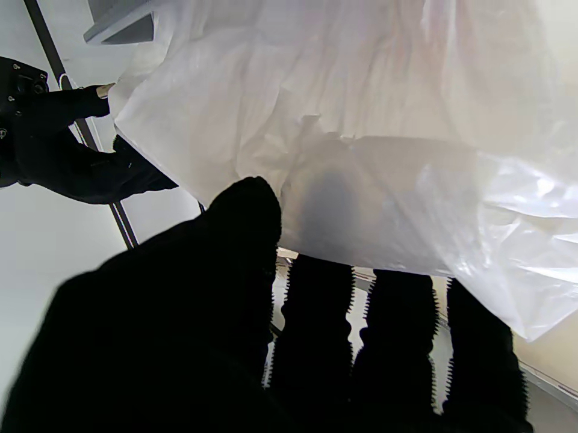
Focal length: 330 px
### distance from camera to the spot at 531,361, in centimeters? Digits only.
37.3

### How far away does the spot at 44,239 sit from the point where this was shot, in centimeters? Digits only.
100.2

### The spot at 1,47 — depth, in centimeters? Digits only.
89.4

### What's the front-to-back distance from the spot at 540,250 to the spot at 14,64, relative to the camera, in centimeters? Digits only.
14.4

